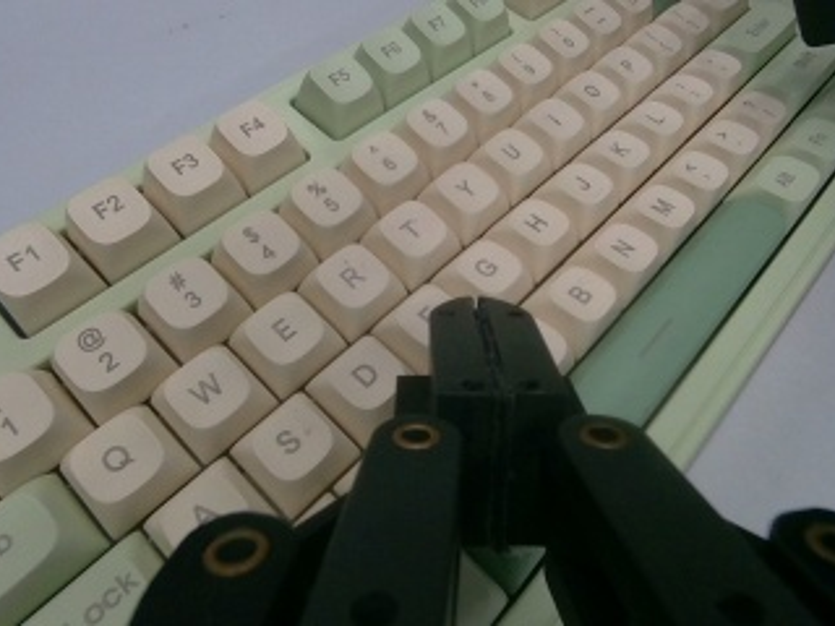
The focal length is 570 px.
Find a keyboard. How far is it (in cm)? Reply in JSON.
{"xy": [588, 160], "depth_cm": 15.3}
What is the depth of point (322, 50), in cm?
21.8
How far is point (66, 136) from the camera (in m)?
0.187
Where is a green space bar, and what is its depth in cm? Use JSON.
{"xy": [640, 358], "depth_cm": 12.0}
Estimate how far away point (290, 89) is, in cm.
15.8
